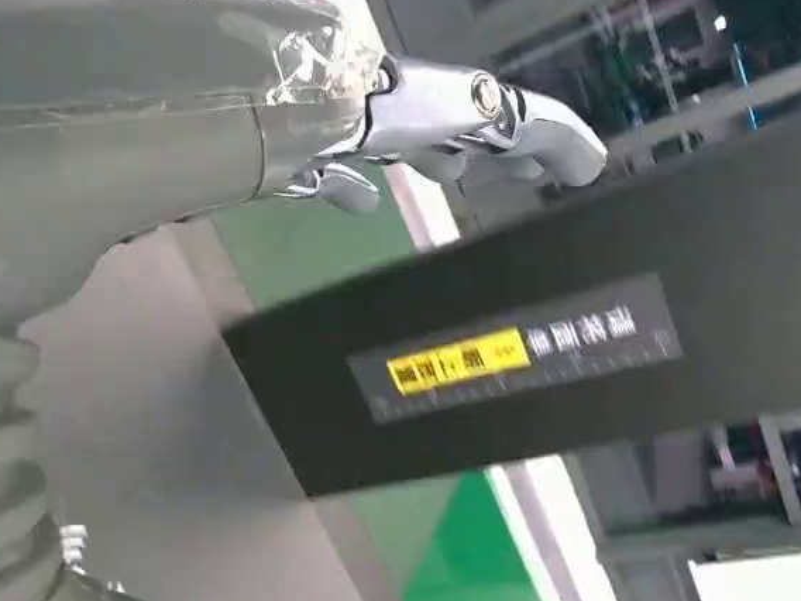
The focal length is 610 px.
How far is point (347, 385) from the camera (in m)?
0.42
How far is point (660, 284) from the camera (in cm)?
32.2
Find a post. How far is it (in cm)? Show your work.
Location: (577, 351)
Edge pixels: (631, 179), (719, 422)
Span in the image = √((719 - 631)² + (422 - 179)²) = 258 px
Physical span ≈ 14.5 cm
Depth = focal length · physical span / span in the image = 610 · 14.5 / 258 = 34.3 cm
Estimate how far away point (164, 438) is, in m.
0.37
